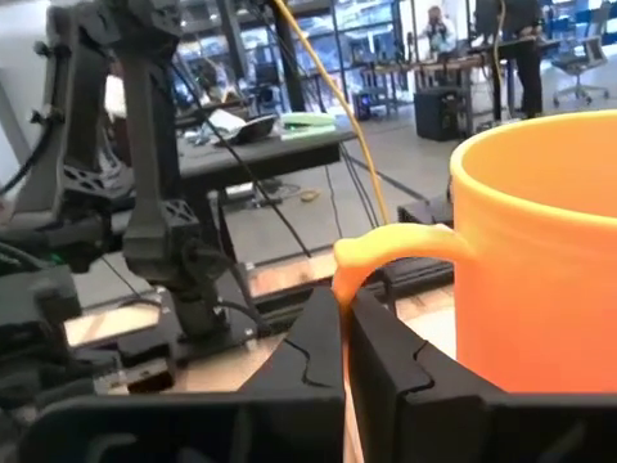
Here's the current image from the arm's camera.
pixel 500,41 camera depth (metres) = 3.83
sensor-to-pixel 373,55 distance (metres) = 4.74
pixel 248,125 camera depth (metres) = 0.96
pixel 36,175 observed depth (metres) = 0.34
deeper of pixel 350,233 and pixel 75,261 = pixel 350,233
